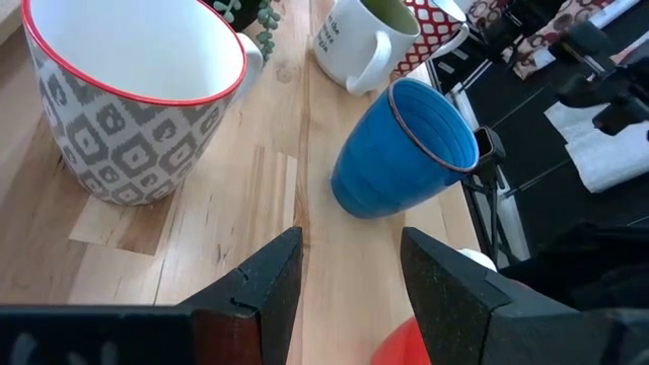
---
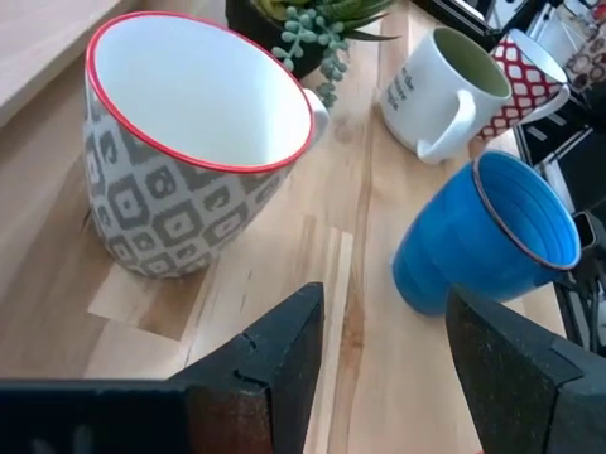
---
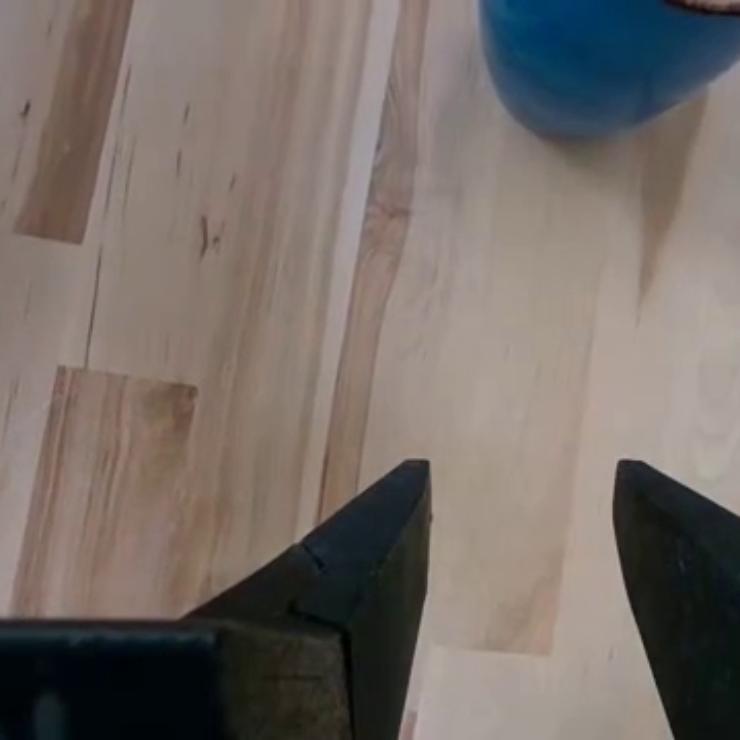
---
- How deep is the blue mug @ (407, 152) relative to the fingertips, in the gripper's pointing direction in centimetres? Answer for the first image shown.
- About 11.4 cm
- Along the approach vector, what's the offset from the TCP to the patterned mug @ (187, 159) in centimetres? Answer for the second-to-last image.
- About 3.5 cm
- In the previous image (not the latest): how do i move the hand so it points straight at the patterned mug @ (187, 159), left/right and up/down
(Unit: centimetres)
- Left by 6.4 cm and up by 3.2 cm
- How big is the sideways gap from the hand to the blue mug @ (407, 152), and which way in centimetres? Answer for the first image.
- Right by 4.2 cm
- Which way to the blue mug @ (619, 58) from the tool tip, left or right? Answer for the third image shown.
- Right
